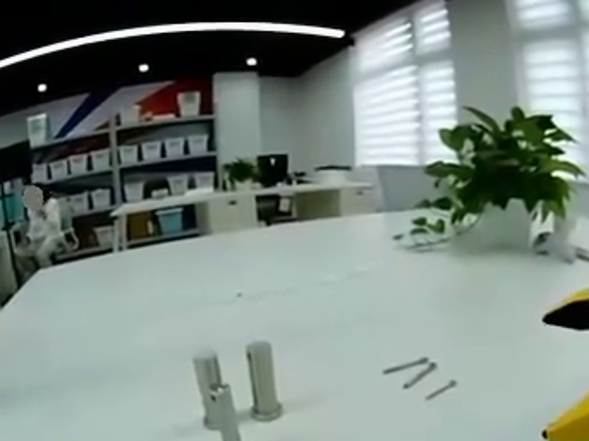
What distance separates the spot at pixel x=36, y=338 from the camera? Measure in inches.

17.0 inches

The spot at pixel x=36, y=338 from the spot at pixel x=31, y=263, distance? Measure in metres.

3.651 metres

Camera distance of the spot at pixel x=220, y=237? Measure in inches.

43.2 inches

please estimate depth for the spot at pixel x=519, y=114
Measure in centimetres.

77.3 centimetres

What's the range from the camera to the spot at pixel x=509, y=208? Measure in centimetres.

76.0 centimetres

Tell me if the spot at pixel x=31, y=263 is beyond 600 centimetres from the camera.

no

